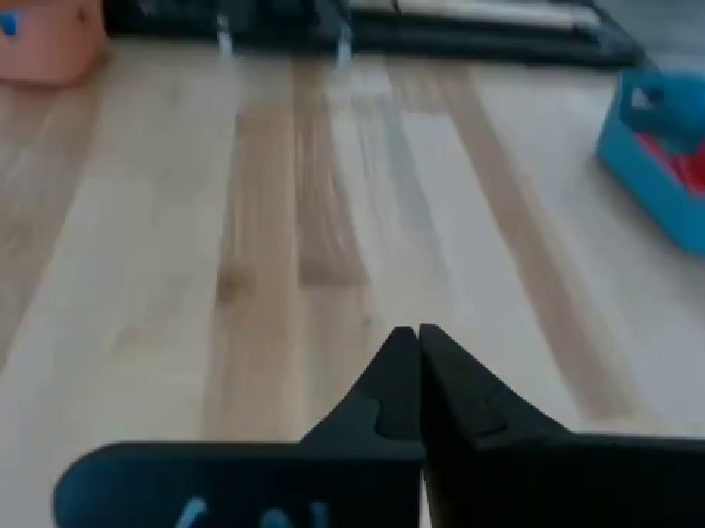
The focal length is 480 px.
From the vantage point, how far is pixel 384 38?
46.0 cm

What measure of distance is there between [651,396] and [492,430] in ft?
0.747

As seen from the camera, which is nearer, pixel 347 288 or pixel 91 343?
pixel 91 343

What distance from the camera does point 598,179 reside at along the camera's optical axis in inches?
14.52

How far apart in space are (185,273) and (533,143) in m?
0.297

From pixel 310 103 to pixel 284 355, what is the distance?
9.36 inches

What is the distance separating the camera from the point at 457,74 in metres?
0.463

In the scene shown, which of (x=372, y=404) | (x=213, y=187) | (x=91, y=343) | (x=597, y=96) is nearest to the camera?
(x=372, y=404)

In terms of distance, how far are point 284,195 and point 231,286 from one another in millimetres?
81

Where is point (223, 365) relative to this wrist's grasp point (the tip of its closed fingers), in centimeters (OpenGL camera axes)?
(-7.3, -2.8, -11.3)

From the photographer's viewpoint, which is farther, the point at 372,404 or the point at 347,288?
the point at 347,288

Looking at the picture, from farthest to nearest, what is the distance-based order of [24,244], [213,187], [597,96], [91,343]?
[597,96] → [213,187] → [24,244] → [91,343]

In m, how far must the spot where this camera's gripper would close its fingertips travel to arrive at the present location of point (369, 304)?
0.148

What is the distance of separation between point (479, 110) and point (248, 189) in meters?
0.229

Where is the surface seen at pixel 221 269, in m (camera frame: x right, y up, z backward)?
(-0.071, -0.003, -0.261)

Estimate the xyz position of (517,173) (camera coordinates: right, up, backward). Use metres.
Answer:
(0.126, 0.068, -0.359)

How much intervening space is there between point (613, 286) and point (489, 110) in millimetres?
205

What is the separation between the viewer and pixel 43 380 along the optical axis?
0.207 metres

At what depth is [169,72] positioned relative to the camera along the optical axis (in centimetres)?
39.5

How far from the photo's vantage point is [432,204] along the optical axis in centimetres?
32.1

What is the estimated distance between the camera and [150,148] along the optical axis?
32.3cm

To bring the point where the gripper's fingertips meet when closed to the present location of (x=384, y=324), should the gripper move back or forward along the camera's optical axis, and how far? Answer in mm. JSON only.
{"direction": "forward", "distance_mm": 140}

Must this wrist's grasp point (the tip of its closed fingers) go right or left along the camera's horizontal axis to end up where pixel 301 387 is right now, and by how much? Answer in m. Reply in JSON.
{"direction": "left", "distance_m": 0.037}

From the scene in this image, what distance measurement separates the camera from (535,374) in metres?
0.239

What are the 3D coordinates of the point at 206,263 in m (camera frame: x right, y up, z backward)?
(-0.079, 0.000, -0.262)

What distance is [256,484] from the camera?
35 millimetres

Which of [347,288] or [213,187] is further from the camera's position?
[213,187]
